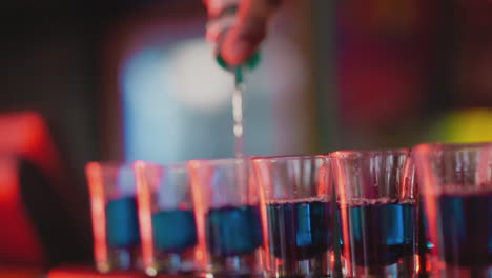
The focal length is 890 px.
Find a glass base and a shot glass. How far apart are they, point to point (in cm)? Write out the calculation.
Glass base: pixel (173, 263), depth ≈ 52.9 cm
Shot glass: pixel (114, 217), depth ≈ 57.0 cm
Gap across the image ≈ 4.8 cm
Depth gap = 57.0 - 52.9 = 4.1 cm
Straight-line distance = sqrt(gap across the image^2 + depth gap^2) = sqrt(4.8^2 + 4.1^2) = 6.3 cm
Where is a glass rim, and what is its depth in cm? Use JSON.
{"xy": [368, 153], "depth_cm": 42.4}
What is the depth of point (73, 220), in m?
0.685
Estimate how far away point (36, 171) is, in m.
0.651
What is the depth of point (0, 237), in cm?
62.7
